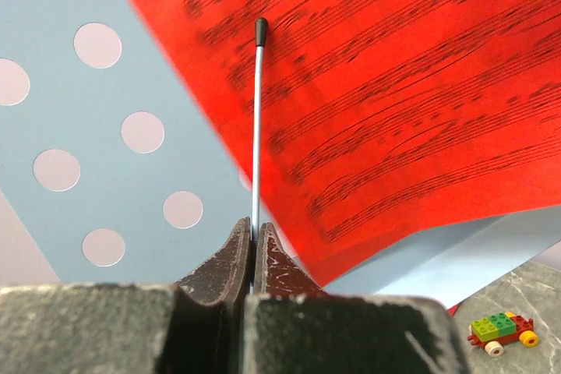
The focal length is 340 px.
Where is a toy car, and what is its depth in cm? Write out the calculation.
Pixel: (501, 329)
Endpoints: (471, 342), (533, 325)
Size in the image = sqrt((533 - 471)^2 + (342 - 325)^2) = 64 px
Actual size ≈ 11.3 cm
Depth = focal length * actual size / size in the image = 340 * 11.3 / 64 = 60.0 cm
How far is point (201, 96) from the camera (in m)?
0.173
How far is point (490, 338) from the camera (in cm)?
60.3
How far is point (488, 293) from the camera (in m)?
0.730
